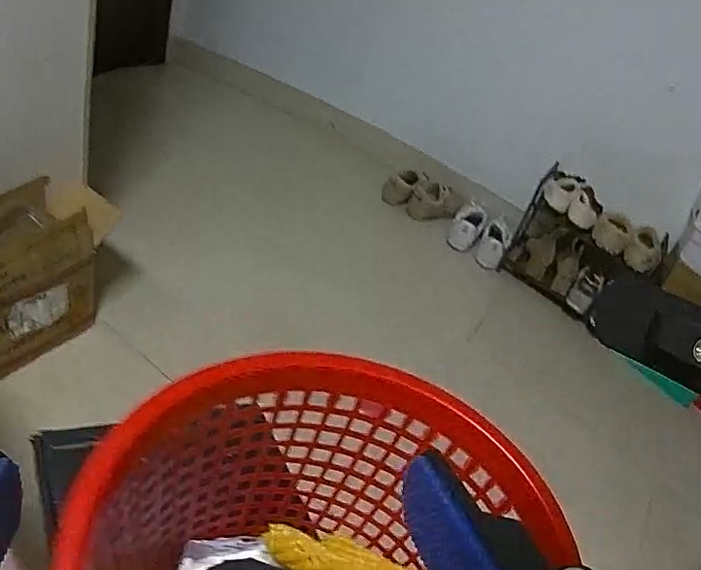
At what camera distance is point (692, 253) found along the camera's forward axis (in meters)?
1.370

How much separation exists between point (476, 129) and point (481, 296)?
1.837 ft

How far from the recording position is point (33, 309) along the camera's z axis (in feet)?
2.956

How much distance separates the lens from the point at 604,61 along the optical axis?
147.6cm

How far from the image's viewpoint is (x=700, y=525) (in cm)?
116.5

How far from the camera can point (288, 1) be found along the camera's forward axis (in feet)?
6.179

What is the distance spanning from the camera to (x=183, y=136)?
1737 millimetres

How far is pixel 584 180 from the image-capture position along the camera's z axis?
1.580 meters

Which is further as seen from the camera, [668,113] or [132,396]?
[668,113]

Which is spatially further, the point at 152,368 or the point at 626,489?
the point at 626,489

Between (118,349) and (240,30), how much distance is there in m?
1.448

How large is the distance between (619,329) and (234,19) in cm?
217.6

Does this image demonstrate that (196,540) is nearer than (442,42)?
Yes

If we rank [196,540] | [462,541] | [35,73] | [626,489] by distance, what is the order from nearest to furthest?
1. [462,541]
2. [196,540]
3. [35,73]
4. [626,489]

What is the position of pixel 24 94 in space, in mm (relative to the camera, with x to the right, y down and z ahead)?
(-514, -321, 836)

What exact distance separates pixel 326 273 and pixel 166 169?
1.809ft

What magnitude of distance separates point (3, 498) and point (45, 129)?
0.998 metres

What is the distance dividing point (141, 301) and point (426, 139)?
110.6cm

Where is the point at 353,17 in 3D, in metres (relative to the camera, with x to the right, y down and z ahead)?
(0.045, -0.852, 1.800)

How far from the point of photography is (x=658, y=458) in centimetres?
128.5

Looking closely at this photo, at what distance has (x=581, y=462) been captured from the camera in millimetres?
1196

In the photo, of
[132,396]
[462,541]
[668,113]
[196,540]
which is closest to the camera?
[462,541]

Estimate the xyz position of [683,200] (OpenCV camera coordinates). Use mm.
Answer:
(969, -241, 1517)
